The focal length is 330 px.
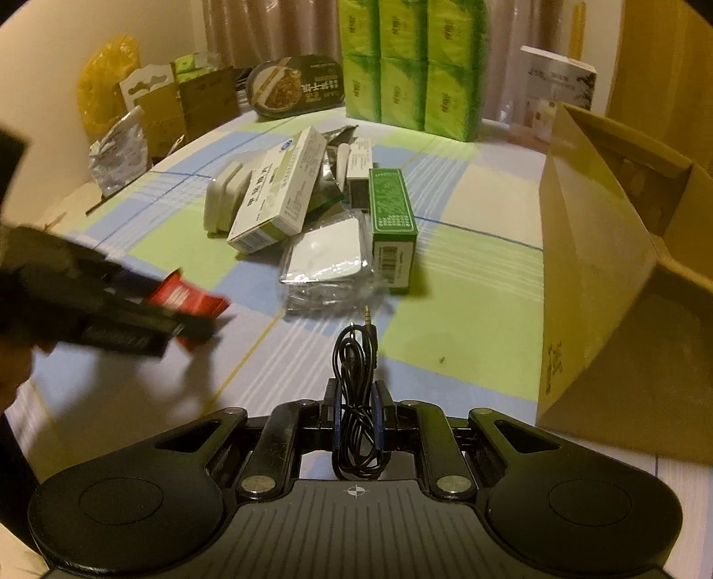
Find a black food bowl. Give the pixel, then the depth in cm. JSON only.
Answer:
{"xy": [293, 85], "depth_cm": 53.9}

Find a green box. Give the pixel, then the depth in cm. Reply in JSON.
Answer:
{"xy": [392, 222], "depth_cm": 21.6}

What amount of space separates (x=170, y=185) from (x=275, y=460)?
46.9 centimetres

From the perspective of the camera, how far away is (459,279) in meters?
0.250

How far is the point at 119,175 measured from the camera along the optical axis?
0.918m

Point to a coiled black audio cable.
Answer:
(354, 351)

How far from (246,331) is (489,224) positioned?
0.243 meters

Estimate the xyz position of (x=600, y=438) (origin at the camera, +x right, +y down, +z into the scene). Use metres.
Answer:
(0.148, 0.076, 0.149)

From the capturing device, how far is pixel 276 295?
9.62 inches

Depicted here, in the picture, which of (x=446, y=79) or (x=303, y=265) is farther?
(x=446, y=79)

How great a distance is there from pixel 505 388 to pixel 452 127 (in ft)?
1.453

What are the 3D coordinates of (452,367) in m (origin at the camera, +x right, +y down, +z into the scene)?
(0.061, 0.034, 0.197)

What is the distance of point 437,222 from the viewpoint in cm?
30.5

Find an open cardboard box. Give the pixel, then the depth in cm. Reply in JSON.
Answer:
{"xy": [602, 267], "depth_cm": 12.6}

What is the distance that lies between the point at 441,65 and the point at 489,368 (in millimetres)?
457

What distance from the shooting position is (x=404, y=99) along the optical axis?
1.540ft

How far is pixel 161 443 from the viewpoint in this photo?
66 millimetres

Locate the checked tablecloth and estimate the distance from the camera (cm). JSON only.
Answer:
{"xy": [468, 311], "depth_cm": 22.7}

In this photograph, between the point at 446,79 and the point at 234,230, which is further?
the point at 446,79

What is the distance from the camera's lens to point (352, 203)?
0.315m

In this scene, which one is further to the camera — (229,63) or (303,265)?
(229,63)

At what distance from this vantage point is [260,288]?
0.820 feet
